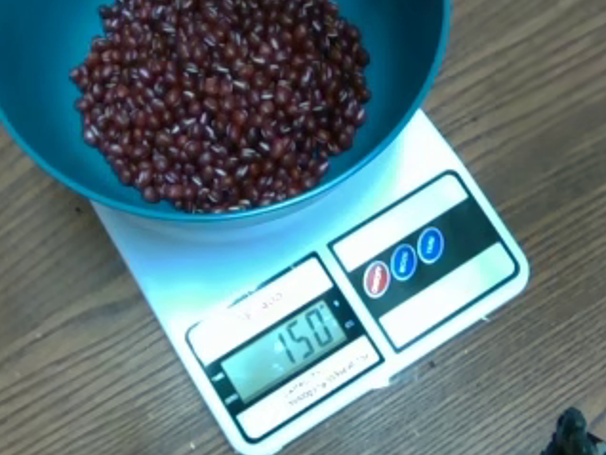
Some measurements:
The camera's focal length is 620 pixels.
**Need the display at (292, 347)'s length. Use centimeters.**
Around 5.3 centimeters, longest side.

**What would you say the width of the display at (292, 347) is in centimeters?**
About 2.1 centimeters across.

